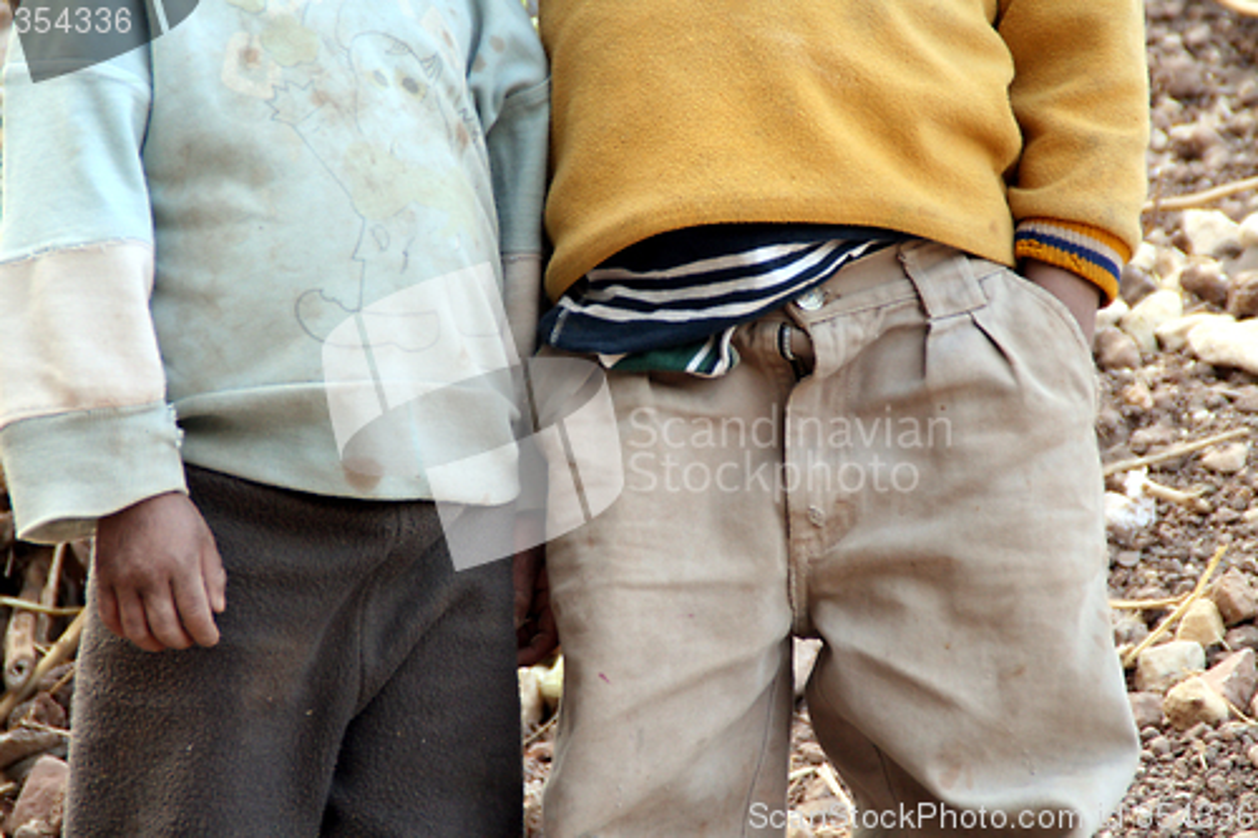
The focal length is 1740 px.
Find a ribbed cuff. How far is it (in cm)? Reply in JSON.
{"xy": [1075, 250], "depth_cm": 109.0}
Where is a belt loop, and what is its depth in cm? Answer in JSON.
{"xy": [942, 280], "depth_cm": 108.3}
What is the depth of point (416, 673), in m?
1.060
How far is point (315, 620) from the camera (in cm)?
100.3
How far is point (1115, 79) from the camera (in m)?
1.105
